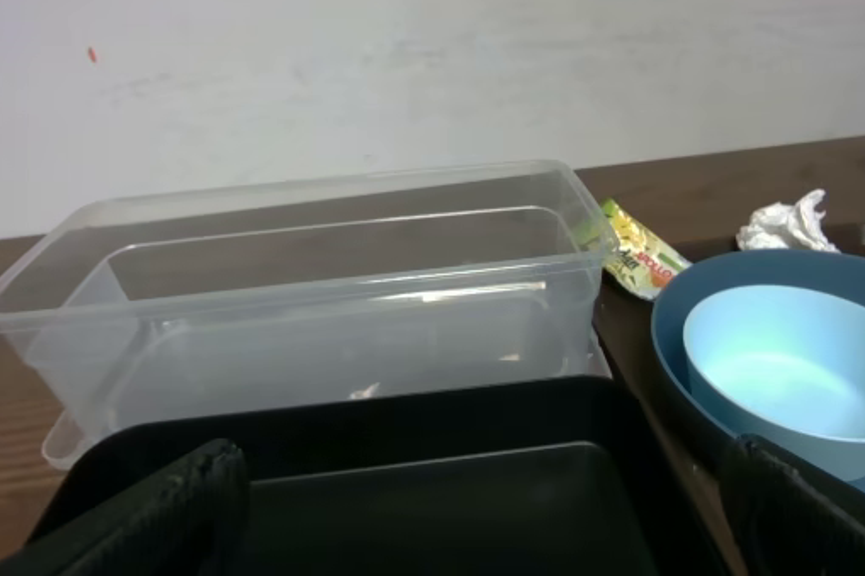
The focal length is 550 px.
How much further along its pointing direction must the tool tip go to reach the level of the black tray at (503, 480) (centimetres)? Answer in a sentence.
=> Counting only the direction the gripper points, the black tray at (503, 480) is ahead of the jaw tips by 13.8 centimetres.
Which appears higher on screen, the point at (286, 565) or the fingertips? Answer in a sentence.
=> In the 2D image, the fingertips appear higher than the point at (286, 565).
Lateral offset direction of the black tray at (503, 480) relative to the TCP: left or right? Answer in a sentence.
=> In this image, the black tray at (503, 480) sits on the gripper's right.
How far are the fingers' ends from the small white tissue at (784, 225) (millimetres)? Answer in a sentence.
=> Measured at the fingertips, my distance to the small white tissue at (784, 225) is 416 millimetres.
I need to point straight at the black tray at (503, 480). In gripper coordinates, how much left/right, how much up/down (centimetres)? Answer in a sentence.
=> The sideways and vertical offset from the gripper's axis to the black tray at (503, 480) is 1.3 centimetres to the right and 15.1 centimetres down.
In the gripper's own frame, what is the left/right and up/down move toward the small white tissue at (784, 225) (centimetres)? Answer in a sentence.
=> In the gripper frame, pointing the fingers straight at the small white tissue at (784, 225) calls for a shift of 23.7 centimetres to the right and 8.4 centimetres down.
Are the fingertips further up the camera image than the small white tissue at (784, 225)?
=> No.
